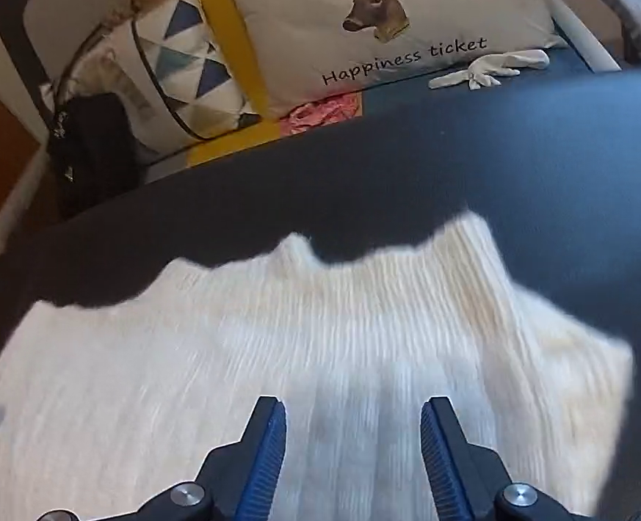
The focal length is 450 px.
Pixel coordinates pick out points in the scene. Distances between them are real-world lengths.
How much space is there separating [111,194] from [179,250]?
1.813 feet

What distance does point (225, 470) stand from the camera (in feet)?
0.277

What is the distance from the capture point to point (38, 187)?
2.986 feet

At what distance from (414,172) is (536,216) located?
0.308 feet

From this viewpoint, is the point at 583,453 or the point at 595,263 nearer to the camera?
the point at 583,453

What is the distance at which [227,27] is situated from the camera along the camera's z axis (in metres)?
0.785

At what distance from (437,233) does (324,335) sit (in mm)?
90

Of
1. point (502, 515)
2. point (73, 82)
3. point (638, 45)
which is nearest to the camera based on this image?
point (502, 515)

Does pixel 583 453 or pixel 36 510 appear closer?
pixel 583 453

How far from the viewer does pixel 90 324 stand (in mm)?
343

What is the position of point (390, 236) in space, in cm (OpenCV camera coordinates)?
(4.3, -1.5, 28.0)

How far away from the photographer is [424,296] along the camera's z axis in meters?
0.236

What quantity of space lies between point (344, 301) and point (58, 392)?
235 mm

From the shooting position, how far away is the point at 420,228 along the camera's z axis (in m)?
0.273

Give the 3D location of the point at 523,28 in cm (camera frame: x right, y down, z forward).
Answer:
(31.5, -37.8, 60.8)

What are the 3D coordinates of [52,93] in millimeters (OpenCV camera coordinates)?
(-639, -403, 894)

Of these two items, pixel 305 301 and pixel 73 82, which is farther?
pixel 73 82

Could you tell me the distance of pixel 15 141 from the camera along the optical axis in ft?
4.454

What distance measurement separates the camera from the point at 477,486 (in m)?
0.076

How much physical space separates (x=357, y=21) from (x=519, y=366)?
627 millimetres

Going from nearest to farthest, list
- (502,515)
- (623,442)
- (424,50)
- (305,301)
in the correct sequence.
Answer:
(502,515) < (623,442) < (305,301) < (424,50)

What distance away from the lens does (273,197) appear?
35.5cm

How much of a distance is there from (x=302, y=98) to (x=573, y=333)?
26.30 inches
